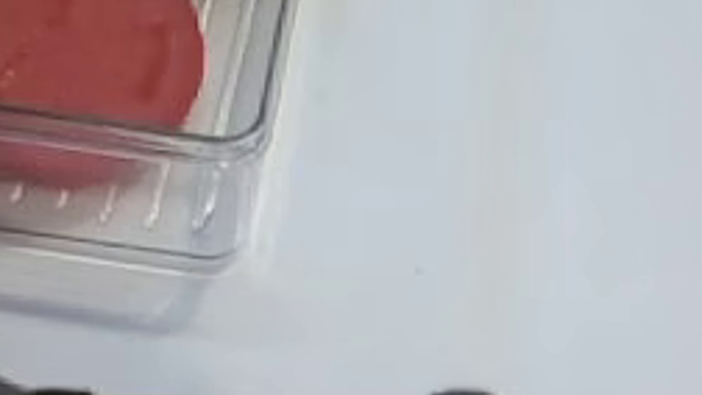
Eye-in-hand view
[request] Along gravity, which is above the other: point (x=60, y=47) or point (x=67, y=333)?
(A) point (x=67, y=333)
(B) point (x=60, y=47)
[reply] B
